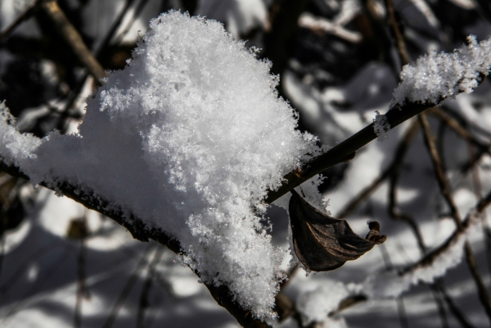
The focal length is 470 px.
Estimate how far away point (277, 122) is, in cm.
20.3
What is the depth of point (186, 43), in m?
0.205
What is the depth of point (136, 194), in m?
0.217
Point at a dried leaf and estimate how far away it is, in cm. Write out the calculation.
Pixel: (326, 237)
Opposite edges: (291, 224), (366, 252)
Size in the image = sqrt((366 - 291)^2 + (252 - 224)^2) = 80 px
True size ≈ 3.5 cm
Distance = focal length * true size / size in the image = 470 * 3.5 / 80 = 20.6 cm
